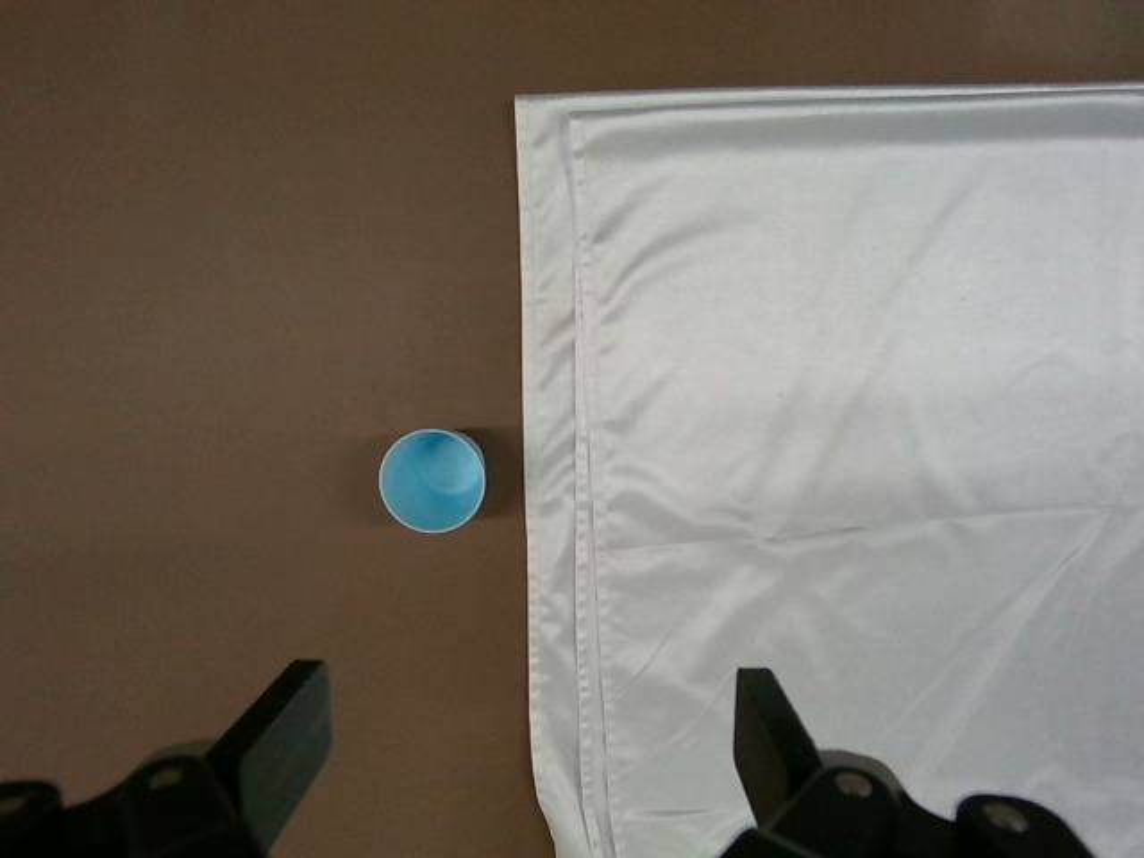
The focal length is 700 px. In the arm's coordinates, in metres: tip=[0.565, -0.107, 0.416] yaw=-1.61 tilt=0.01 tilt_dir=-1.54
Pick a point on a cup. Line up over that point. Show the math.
Cup: pixel (431, 479)
Spot straight below the gripper: (560, 467)
Gap right in the picture ≈ -0.108 m
Gap up in the picture ≈ -0.007 m
Picture right, in the arm's axes = (cos(yaw), sin(yaw)) = (cos(-1.61), sin(-1.61)) = (-0.039, -0.999)
Picture up, in the arm's axes = (-sin(yaw), cos(yaw)) = (0.999, -0.039)
Move = gap right × picture right + gap up × picture up = -0.108 × (-0.039, -0.999) + (-0.007) × (0.999, -0.039) = (-0.003, 0.108) m
Target = tip + move = (0.565, -0.107) + (-0.003, 0.108) = (0.562, 0.001) m
Distance to move = √((-0.003)² + 0.108²) = 0.108 m
Lined up before moving (within 0.02 m)? 0.108 ≥ 0.02, so no
